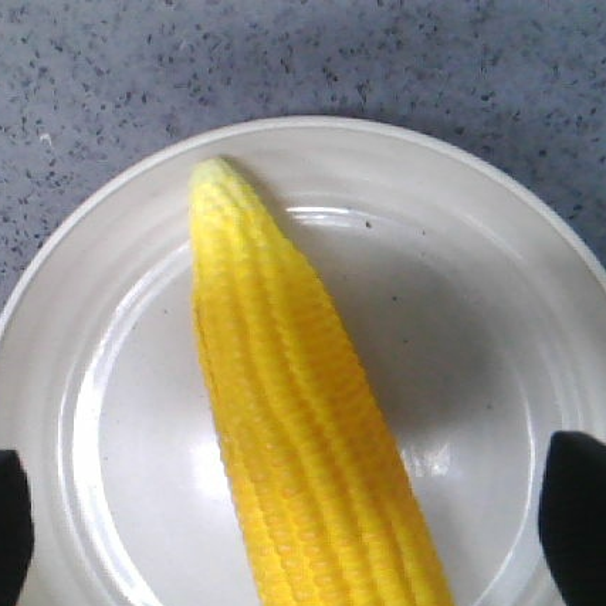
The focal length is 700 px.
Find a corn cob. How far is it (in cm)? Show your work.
Pixel: (352, 588)
Edge pixels: (222, 460), (377, 408)
Size in pixels = sqrt((377 - 222)^2 + (460 - 408)^2) = 163 px
Real size: about 4.1 cm
Distance from the camera = focal length * real size / size in pixels = 700 * 4.1 / 163 = 17.6 cm
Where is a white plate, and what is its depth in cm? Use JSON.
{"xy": [497, 339], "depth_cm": 20.9}
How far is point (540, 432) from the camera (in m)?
0.21
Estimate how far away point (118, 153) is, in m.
0.23
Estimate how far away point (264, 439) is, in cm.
17.0
